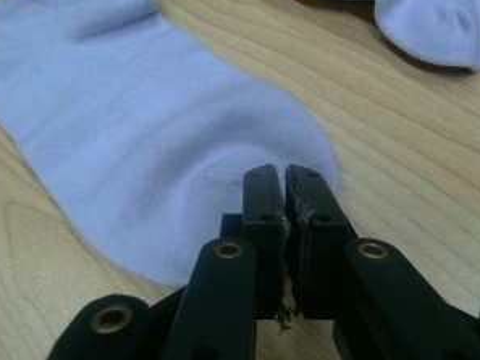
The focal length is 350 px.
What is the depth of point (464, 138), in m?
0.125
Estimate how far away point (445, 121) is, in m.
0.128
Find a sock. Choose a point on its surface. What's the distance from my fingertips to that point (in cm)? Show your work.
Where the fingertips would meet: at (272, 201), depth ≈ 11.2 cm
Sock: at (139, 123), depth ≈ 11.8 cm
Ahead = object depth − fingertip depth = 11.8 − 11.2 = 0.6 cm
Right of the fingertips ≈ -4.4 cm
Down from the fingertips ≈ -2.6 cm
Distance = √(ahead² + right² + down²) = √(0.6² + (-4.4)² + (-2.6)²) = 5.1 cm
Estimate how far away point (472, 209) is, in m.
0.112
